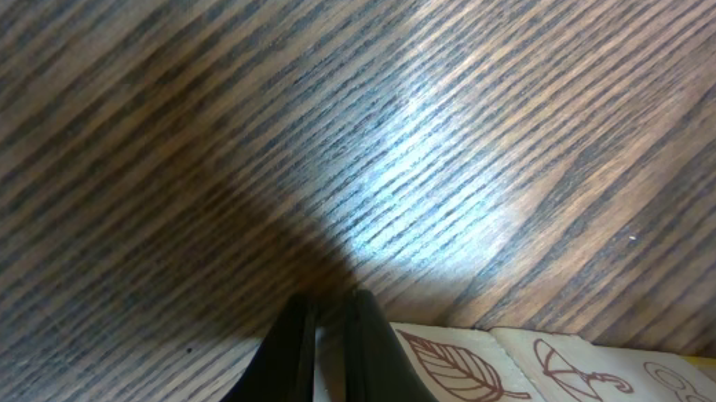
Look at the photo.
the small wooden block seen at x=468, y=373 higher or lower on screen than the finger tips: Lower.
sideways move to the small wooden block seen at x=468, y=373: Right 1.2 inches.
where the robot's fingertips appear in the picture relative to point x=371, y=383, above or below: Above.
